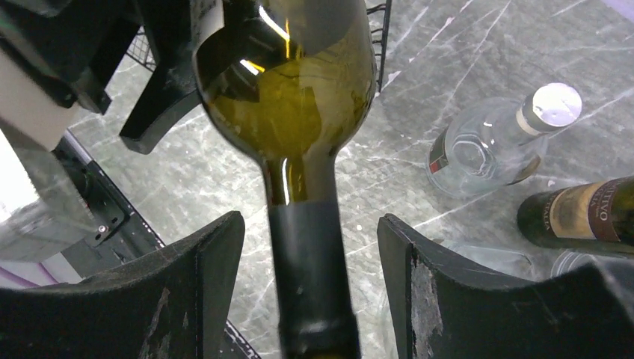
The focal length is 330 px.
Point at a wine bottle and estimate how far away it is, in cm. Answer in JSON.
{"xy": [575, 217], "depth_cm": 31.0}
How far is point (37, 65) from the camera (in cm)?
10.2
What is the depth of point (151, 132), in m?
0.159
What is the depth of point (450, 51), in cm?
47.8
